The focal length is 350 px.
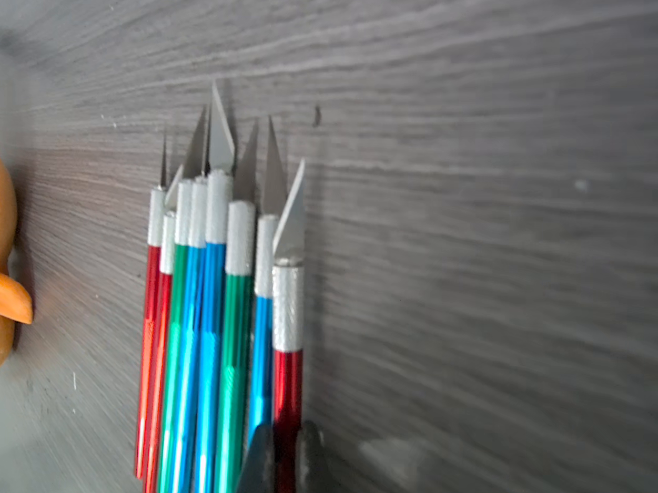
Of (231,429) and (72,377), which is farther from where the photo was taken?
(72,377)

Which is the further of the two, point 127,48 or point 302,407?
point 127,48

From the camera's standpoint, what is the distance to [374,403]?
8.7 centimetres

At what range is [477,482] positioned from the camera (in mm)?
75

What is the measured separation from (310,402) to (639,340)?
0.070 m

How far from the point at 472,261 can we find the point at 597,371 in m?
0.025

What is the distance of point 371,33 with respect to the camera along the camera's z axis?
0.272 ft

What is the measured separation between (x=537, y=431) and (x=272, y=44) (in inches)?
4.17

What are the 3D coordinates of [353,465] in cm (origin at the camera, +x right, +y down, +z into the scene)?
(0.6, 5.1, 9.2)

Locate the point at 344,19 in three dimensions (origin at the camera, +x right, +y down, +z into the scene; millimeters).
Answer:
(3, -52, 87)

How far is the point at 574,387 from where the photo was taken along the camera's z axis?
0.217ft

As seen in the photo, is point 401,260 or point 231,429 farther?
point 231,429

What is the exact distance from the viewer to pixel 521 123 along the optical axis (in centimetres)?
6.8

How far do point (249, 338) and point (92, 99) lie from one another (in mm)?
156

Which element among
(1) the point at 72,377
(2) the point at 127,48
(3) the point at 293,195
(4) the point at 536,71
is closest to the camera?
(4) the point at 536,71

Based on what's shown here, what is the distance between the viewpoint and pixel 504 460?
0.073 m

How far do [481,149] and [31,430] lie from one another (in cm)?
35.9

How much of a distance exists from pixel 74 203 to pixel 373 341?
196mm

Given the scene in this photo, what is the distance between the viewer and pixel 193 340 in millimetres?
113

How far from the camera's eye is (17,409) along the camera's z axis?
0.282 m

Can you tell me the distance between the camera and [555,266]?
67 millimetres

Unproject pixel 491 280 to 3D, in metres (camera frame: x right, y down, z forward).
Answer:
(0.031, 0.006, 0.072)

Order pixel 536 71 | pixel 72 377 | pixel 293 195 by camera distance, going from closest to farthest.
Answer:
pixel 536 71
pixel 293 195
pixel 72 377
